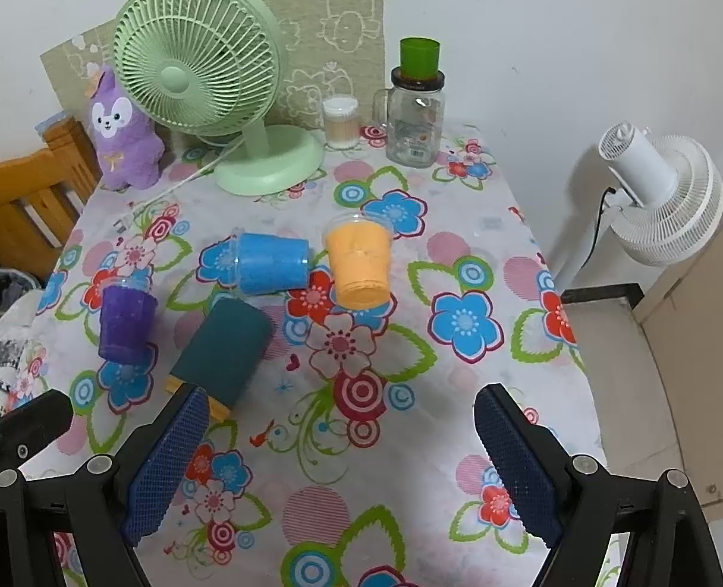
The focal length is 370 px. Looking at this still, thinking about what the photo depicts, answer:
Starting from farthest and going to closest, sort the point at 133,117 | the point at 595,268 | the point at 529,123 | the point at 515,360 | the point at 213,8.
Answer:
the point at 595,268, the point at 529,123, the point at 133,117, the point at 515,360, the point at 213,8

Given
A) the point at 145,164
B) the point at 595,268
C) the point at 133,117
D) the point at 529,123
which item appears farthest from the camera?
the point at 595,268

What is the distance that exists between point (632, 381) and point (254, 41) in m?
1.446

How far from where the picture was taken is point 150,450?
0.074m

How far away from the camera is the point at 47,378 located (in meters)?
0.332

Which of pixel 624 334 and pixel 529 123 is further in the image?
pixel 624 334

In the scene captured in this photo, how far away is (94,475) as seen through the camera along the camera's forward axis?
2.38 inches

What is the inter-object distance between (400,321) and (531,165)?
1.803 feet

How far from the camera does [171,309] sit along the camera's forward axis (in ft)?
1.282

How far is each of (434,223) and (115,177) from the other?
0.524 m

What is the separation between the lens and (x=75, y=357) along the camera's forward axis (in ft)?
1.152

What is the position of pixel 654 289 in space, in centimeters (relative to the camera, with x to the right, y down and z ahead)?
(110.7, -1.0, 105.2)

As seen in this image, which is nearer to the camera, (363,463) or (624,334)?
(363,463)

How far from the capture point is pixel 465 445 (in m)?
0.302

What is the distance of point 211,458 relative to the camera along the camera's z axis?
297mm

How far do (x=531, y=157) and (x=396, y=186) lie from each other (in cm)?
38.3

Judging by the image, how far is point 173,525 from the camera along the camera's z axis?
25.6cm

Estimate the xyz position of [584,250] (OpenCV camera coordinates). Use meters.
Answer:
(0.490, -0.092, 0.694)

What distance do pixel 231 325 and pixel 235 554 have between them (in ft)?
0.699

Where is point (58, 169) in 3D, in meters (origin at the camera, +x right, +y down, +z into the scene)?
(-0.597, -0.246, 0.510)

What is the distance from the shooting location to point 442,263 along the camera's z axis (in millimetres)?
418

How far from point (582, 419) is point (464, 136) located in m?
0.480

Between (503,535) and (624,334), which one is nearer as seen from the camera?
(503,535)
